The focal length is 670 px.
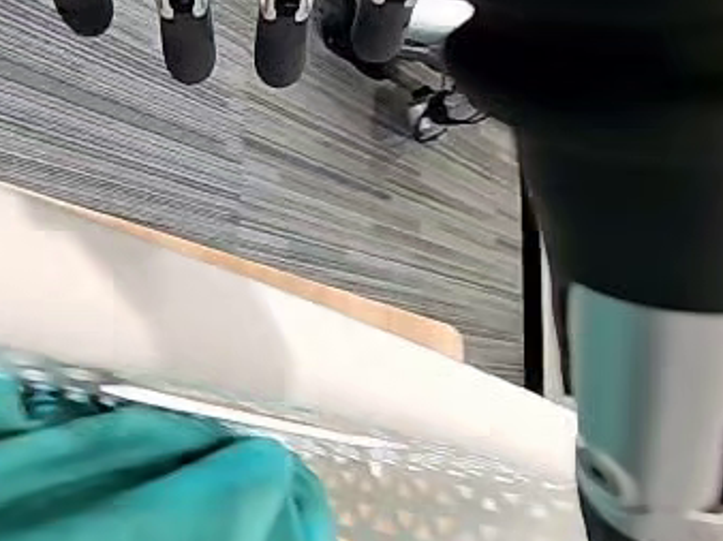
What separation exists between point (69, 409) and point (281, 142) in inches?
27.08

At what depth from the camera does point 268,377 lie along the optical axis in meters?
0.14

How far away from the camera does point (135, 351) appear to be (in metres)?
0.13

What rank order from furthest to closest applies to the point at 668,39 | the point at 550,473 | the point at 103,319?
1. the point at 550,473
2. the point at 103,319
3. the point at 668,39

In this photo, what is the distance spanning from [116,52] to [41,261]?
0.59m

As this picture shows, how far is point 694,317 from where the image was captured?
6.3cm

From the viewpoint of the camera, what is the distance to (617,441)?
0.07 meters

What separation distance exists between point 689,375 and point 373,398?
0.11m

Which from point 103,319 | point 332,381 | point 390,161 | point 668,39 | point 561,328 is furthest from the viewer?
point 390,161

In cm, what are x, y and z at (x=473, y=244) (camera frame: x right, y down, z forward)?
(18.7, -4.6, 118.0)

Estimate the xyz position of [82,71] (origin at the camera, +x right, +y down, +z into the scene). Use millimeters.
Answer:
(-262, -188, 590)

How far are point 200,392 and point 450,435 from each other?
78 millimetres

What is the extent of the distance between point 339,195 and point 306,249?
98mm

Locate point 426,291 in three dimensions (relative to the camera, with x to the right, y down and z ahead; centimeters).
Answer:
(9.6, 3.2, 105.2)

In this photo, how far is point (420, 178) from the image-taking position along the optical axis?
3.464 ft

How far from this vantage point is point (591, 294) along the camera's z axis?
0.07m

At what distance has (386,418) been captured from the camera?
0.586ft

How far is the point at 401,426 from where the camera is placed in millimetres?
182

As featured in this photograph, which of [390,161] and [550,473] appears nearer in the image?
[550,473]

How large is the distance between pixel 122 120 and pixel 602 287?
63.5 cm

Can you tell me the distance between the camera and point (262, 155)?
0.79m

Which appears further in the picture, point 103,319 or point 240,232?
point 240,232

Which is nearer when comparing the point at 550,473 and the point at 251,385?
the point at 251,385
